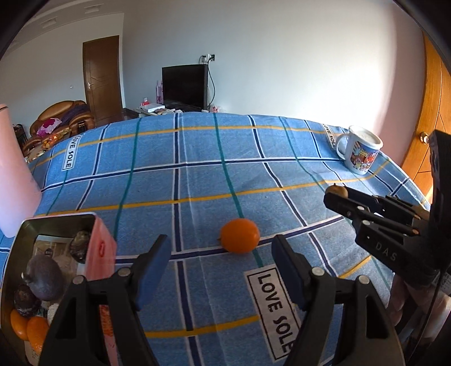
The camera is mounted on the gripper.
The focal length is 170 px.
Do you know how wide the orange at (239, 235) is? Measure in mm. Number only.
40

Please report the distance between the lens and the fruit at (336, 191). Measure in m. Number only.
0.155

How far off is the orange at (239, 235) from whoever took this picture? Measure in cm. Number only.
15.8

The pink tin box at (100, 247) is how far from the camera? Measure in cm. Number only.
12.2

